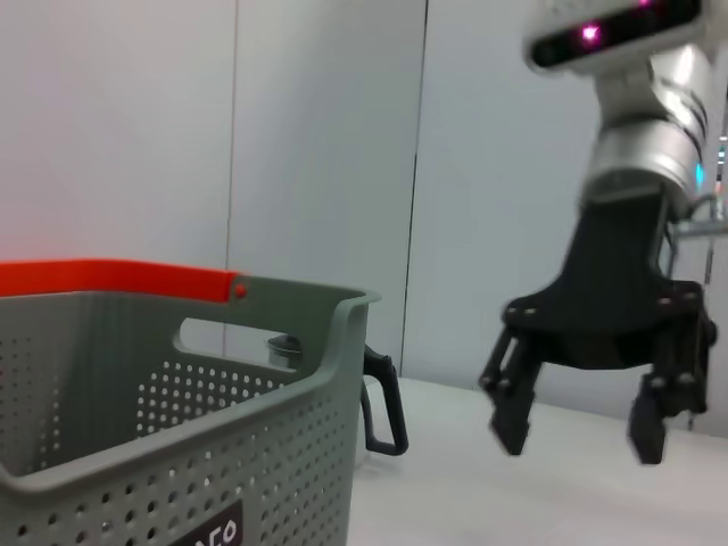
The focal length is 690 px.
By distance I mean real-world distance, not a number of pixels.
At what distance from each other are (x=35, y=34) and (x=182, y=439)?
36.8cm

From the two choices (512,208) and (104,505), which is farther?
(512,208)

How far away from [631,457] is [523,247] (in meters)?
0.341

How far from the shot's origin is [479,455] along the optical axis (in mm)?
712

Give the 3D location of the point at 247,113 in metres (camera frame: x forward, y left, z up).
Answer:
(0.700, 0.110, 0.166)

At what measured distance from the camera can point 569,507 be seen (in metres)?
0.598

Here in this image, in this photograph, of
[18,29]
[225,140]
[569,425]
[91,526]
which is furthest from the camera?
[569,425]

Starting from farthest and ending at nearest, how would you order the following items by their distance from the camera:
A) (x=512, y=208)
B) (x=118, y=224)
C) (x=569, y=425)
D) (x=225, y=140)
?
1. (x=512, y=208)
2. (x=569, y=425)
3. (x=225, y=140)
4. (x=118, y=224)

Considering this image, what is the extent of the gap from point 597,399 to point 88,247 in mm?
698

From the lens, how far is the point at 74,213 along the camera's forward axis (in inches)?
21.01

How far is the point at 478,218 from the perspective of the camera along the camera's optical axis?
3.298 ft

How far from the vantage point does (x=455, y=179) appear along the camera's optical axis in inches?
39.99

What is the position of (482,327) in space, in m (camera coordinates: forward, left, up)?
(1.009, -0.184, -0.072)

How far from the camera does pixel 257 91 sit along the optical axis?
710 mm

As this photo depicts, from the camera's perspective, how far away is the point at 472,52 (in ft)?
3.281

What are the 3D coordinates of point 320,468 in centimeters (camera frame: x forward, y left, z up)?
(37.4, 2.0, -10.3)

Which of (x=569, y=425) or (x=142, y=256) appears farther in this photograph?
(x=569, y=425)

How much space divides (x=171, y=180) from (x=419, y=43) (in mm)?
542

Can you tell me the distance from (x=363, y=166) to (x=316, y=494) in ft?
1.971

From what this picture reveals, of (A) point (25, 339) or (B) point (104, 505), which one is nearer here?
(B) point (104, 505)

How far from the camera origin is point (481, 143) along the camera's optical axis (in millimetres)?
998

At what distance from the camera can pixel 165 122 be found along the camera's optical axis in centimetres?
60.6

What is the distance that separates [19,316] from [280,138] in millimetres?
357
